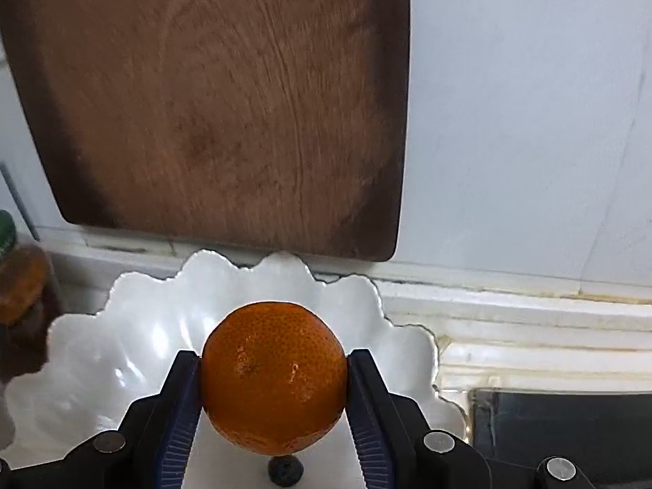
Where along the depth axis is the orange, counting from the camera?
10.5 centimetres
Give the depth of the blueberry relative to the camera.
23.5 centimetres
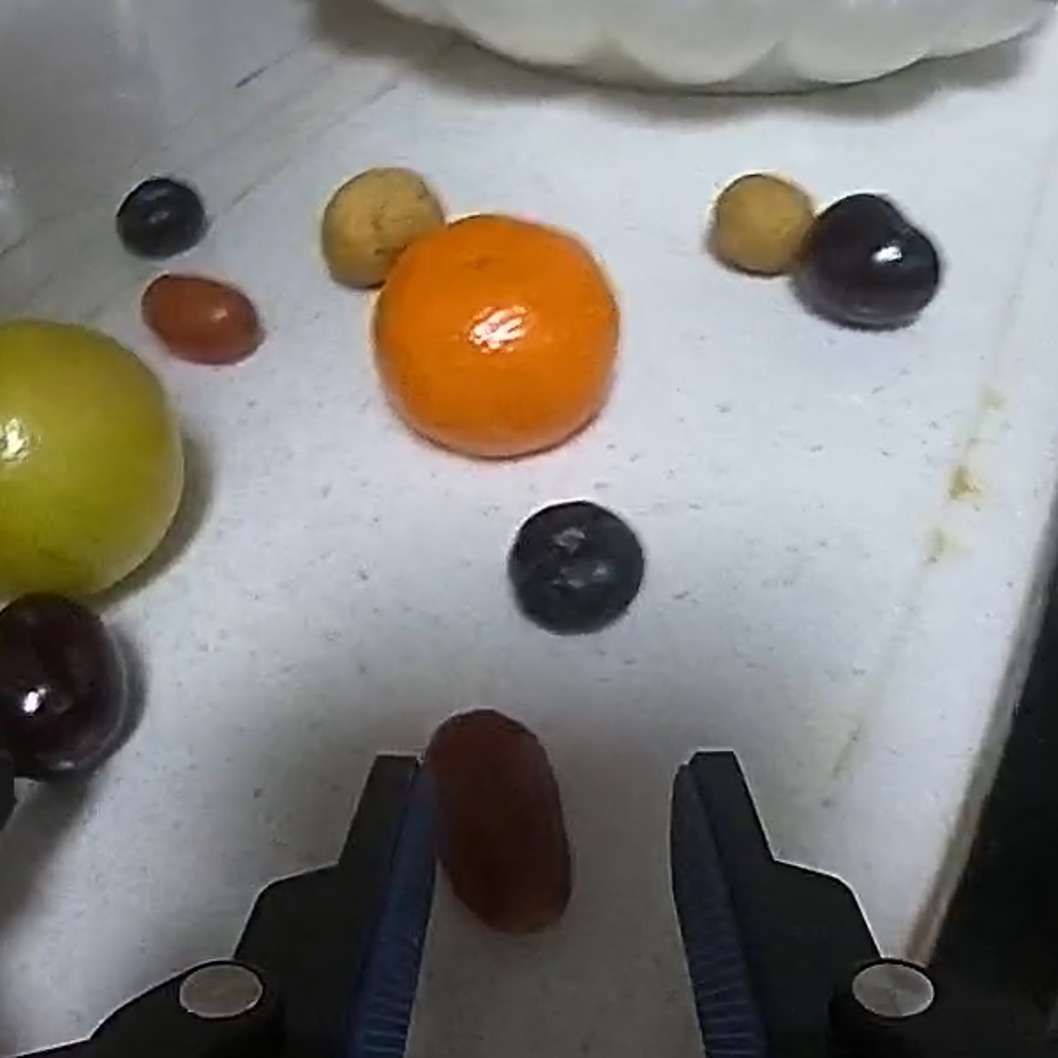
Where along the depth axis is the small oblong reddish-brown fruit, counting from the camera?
13.8 centimetres
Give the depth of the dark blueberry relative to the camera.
16.9 centimetres
